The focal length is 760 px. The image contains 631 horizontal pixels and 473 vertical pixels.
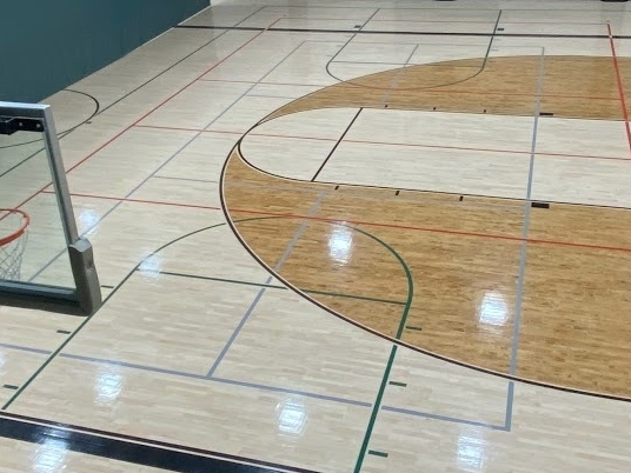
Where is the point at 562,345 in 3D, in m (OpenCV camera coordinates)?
(1.99, 0.87, 6.20)

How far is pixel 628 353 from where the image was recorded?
20.0 ft

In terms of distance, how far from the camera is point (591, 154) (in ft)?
31.8

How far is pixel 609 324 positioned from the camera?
21.1ft

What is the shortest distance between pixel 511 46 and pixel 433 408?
10.5 meters

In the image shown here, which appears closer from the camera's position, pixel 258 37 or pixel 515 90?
pixel 515 90

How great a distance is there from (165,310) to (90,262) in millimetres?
3437

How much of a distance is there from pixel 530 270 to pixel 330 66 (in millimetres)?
7447

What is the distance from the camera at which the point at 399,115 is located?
11200 mm

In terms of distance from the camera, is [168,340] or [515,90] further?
[515,90]

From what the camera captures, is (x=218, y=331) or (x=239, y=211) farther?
(x=239, y=211)

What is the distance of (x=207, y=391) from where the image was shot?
5.86 meters

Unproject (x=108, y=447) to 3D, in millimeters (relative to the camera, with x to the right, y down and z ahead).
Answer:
(-1444, 1471, 5377)

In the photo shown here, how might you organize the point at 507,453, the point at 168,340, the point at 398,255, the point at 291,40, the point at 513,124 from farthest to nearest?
the point at 291,40, the point at 513,124, the point at 398,255, the point at 168,340, the point at 507,453

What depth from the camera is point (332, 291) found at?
23.1 ft

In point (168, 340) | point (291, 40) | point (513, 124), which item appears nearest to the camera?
point (168, 340)

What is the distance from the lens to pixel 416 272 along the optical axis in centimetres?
727

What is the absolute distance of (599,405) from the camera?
219 inches

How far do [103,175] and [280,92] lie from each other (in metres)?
3.86

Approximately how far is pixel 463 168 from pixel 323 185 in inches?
70.1

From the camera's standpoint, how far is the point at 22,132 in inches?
128

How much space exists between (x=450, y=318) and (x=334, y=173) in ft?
10.9

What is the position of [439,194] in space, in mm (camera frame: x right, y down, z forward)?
(1434, -490, 8806)
